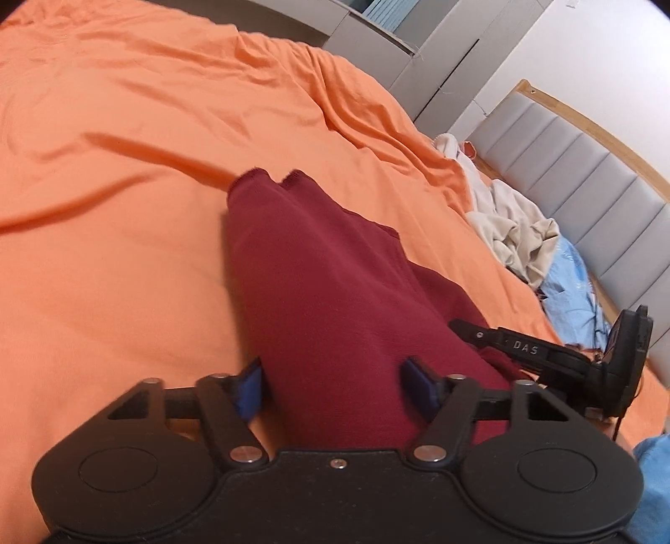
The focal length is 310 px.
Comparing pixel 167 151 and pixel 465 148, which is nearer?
pixel 167 151

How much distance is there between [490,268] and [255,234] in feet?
1.30

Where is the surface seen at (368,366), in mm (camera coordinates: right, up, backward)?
(11, -31, -124)

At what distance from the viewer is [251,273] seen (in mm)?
162

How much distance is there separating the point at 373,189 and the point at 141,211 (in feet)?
1.16

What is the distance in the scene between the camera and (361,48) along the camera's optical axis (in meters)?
1.29

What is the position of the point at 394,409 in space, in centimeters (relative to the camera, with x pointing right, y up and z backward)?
(2.1, -4.6, -11.4)

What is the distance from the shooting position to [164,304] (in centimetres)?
15.5

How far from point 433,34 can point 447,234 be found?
64.36 inches

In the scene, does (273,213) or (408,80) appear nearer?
(273,213)

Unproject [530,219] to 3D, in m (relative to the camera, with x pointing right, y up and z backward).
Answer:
(0.491, 0.182, -0.690)

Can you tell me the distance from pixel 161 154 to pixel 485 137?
1476 millimetres

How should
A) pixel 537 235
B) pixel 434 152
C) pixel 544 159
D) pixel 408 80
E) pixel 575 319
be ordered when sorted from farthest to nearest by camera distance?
pixel 408 80 > pixel 544 159 > pixel 434 152 > pixel 537 235 > pixel 575 319

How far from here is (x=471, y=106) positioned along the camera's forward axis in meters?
1.67

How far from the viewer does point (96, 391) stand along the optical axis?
4.08 inches

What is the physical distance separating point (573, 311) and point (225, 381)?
2.340ft

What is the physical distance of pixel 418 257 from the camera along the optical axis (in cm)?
40.4

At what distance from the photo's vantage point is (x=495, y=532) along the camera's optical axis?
36 mm

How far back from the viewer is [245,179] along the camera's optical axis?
0.686 ft

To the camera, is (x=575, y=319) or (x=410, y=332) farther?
(x=575, y=319)

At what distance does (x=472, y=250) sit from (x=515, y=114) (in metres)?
1.21

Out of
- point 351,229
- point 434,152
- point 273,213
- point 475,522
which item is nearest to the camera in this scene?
point 475,522

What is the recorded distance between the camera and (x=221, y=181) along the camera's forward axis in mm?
255
